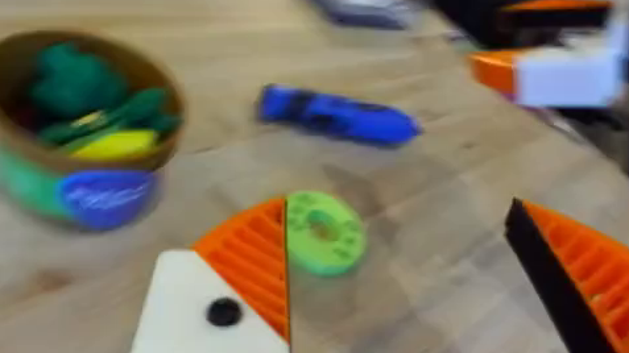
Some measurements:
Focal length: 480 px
Measure how much further back pixel (x=604, y=167) is relative to pixel (x=224, y=20). Answer in cm. Leave out the unit. -> 20.9
Work out whether pixel (x=449, y=325) or pixel (x=331, y=335) is the more distant one. -> pixel (x=449, y=325)
Measure pixel (x=449, y=325) to pixel (x=329, y=250), straight line. Answer in cm. Leave out the unit. -> 14.3
Work out how far pixel (x=389, y=191) is from the camera's viewpoint. Answer in cm. Leave out the unit. -> 56.7
camera to pixel (x=329, y=250) distance pls
Answer in cm. Leave out the unit. -> 43.6
Based on this photo, what's the distance between pixel (x=331, y=335) and pixel (x=299, y=312) in cm? Leave out the unit. -> 3.2
What's the depth to pixel (x=299, y=312) in cm? Leave out the unit. -> 40.1
Next, the distance between pixel (x=604, y=167) and pixel (x=224, y=20). Answer in cm. Leave out the unit. -> 70.1
